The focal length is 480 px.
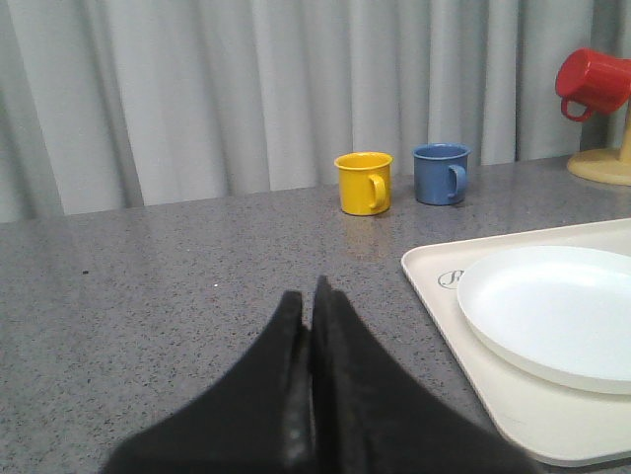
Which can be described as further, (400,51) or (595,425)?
(400,51)

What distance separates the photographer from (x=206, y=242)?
606 mm

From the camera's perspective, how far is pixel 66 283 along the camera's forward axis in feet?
1.760

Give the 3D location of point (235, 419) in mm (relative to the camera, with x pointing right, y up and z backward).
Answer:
(-10, -26, -63)

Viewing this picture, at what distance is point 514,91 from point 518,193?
186 mm

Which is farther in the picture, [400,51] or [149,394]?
[400,51]

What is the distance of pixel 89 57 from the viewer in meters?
0.678

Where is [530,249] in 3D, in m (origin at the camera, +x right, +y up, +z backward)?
(0.207, -0.033, -0.468)

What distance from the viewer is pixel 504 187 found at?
693 millimetres

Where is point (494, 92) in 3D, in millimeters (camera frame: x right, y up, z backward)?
(275, 189, -751)

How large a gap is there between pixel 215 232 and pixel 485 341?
38.2 centimetres

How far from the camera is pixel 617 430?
0.947 feet

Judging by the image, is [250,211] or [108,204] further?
[108,204]

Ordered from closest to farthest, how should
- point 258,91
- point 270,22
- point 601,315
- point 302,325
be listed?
1. point 302,325
2. point 601,315
3. point 270,22
4. point 258,91

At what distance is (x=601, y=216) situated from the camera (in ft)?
1.874

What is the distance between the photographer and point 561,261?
1.497ft

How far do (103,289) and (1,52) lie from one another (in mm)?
402

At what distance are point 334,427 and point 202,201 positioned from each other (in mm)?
703

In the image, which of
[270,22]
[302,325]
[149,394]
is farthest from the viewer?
[270,22]

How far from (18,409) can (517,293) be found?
41.0 centimetres

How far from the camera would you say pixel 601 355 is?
349mm

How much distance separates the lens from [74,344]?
42.7cm

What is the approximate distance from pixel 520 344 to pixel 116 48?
0.614 metres
